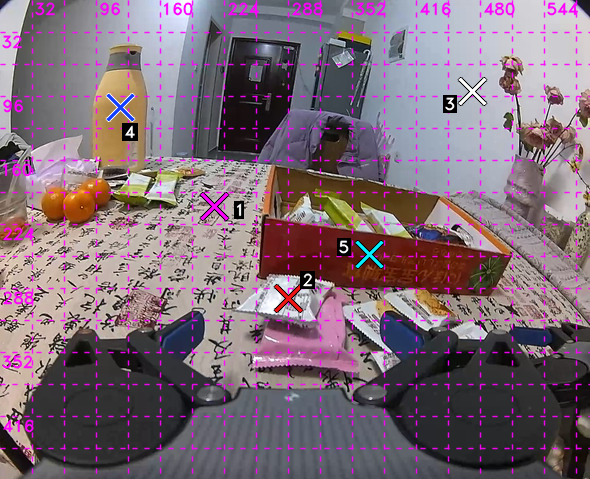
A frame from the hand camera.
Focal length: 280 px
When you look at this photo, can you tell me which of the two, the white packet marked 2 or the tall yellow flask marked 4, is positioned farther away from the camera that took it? the tall yellow flask
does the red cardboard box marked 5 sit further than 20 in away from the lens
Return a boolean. false
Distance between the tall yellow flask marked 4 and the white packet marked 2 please 21.4 in
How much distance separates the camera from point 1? 16.9 in
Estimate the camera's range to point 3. 40.3 in
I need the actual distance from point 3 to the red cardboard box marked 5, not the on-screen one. 54.5 in
